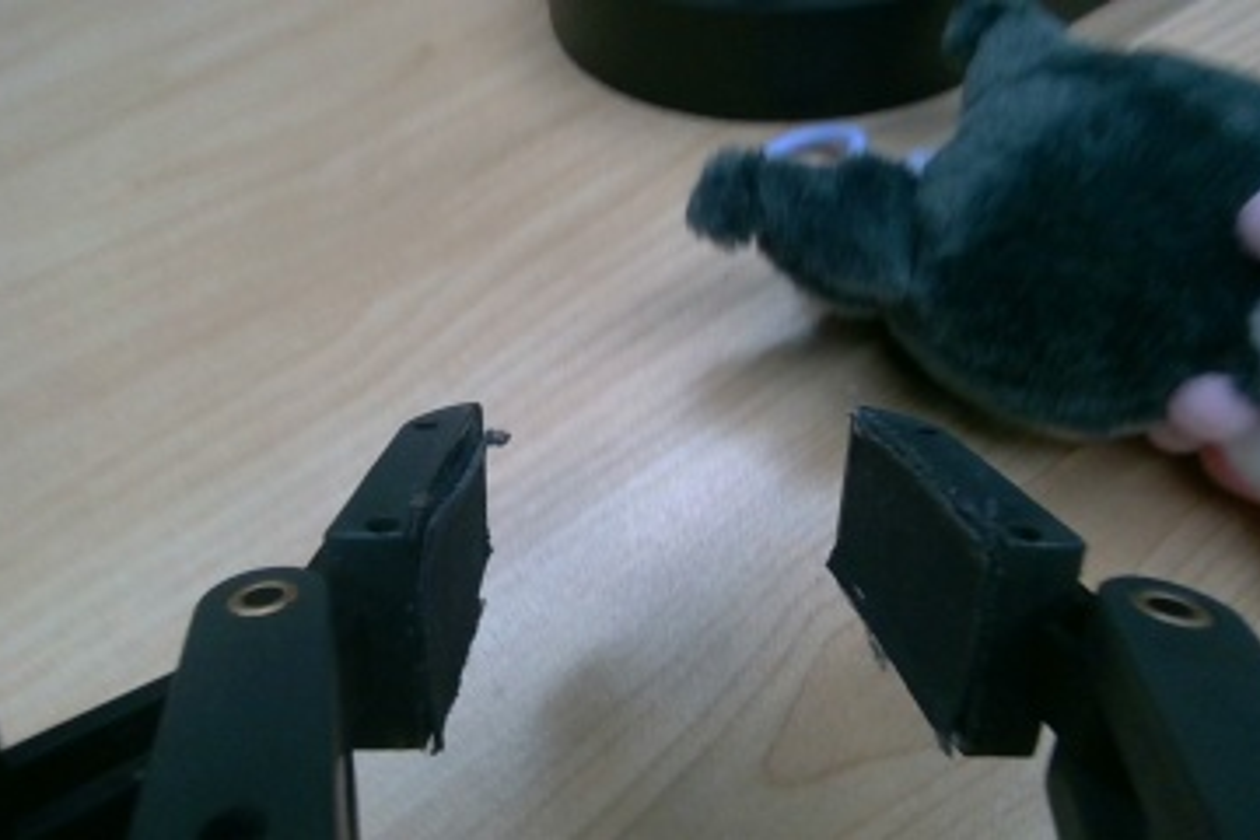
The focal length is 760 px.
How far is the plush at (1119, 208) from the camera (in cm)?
11.2
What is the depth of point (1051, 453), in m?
0.14
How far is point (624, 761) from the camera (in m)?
0.12
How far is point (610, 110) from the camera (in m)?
0.21
